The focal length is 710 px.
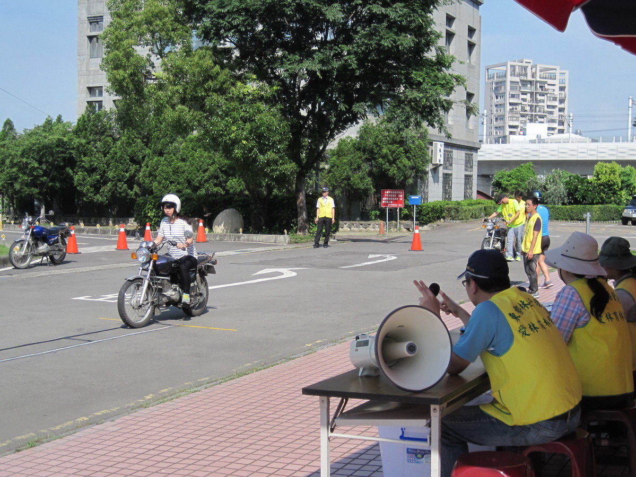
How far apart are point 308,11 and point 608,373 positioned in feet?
64.3

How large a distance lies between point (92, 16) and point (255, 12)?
32.0m

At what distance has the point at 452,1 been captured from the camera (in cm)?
2558

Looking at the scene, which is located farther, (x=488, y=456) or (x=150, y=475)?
(x=150, y=475)

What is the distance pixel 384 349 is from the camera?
11.3ft

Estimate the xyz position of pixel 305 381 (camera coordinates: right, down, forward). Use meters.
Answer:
(-0.12, 1.42, 7.01)

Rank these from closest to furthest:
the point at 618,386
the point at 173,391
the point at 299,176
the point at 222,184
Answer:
1. the point at 618,386
2. the point at 173,391
3. the point at 299,176
4. the point at 222,184

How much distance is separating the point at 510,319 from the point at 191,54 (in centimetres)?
2304

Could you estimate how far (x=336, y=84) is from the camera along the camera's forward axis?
2384cm

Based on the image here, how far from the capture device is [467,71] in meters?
47.4

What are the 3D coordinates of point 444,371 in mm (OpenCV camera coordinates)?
(595, 629, 3330)

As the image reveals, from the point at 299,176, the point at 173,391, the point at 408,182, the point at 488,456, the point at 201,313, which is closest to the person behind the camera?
the point at 488,456

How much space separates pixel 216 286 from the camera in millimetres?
13773

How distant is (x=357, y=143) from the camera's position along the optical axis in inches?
1523

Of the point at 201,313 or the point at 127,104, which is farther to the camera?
the point at 127,104

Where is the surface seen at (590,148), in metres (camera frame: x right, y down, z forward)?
(24.37, -8.04, 63.16)

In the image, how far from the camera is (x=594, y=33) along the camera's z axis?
4.80 m

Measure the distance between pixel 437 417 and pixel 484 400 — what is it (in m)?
0.83

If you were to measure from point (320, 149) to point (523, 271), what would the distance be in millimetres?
11455

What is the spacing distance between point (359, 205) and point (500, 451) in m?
39.2

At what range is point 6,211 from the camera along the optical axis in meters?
45.9

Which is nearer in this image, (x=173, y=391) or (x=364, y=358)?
(x=364, y=358)

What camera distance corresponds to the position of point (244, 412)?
614 cm
